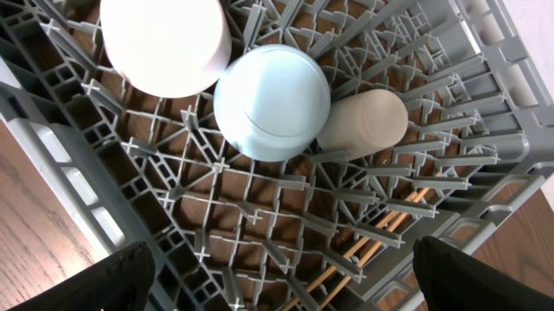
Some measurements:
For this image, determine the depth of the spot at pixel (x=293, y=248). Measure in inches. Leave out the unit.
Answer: 13.1
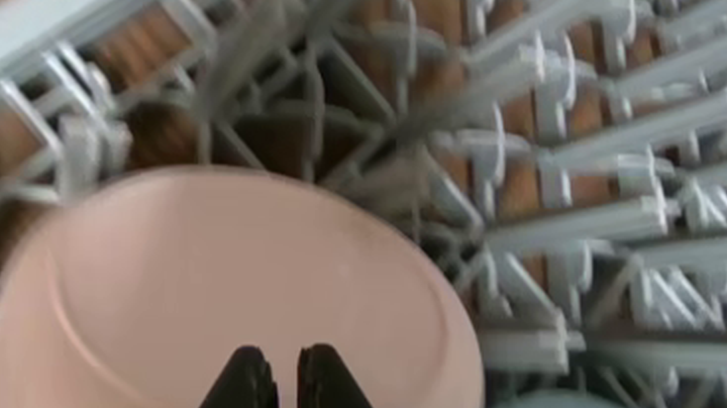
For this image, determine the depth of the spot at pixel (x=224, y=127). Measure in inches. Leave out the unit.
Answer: 8.6
